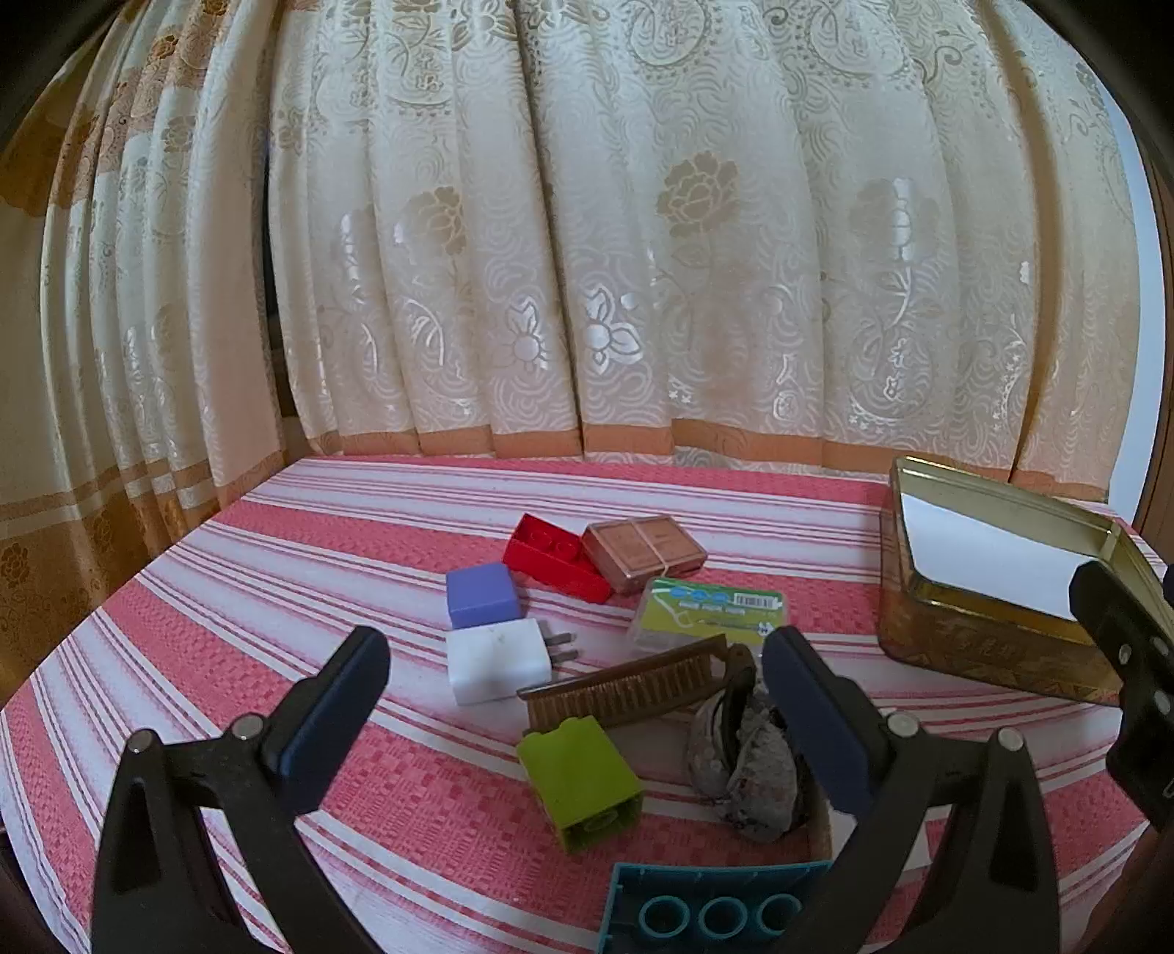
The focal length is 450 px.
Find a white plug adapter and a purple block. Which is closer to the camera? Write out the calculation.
White plug adapter: pixel (500, 659), depth ≈ 19.5 cm
Purple block: pixel (483, 595), depth ≈ 23.8 cm
Comparison: 19.5 < 23.8
Closer to the camera: white plug adapter
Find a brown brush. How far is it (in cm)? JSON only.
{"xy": [632, 687], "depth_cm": 17.5}
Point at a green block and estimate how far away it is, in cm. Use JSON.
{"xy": [580, 782], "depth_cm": 12.7}
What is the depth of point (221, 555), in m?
0.324
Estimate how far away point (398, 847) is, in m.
0.125
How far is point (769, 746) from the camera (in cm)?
13.1
